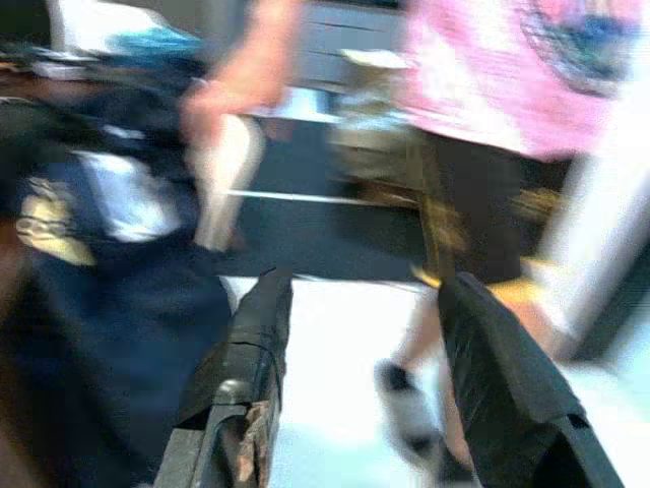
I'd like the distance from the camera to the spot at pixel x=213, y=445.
The depth of the spot at pixel x=213, y=445 is 6 cm.
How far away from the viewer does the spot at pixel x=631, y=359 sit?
The range from the camera to the spot at pixel x=631, y=359 is 99 cm.
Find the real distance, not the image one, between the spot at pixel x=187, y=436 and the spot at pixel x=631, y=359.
The actual distance between the spot at pixel x=187, y=436 and the spot at pixel x=631, y=359 is close to 122 cm.
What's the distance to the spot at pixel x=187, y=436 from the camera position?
From where the picture was taken, the spot at pixel x=187, y=436 is about 6 cm away.
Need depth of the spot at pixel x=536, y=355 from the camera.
Along the camera's viewing axis, the spot at pixel x=536, y=355 is 7 cm out.
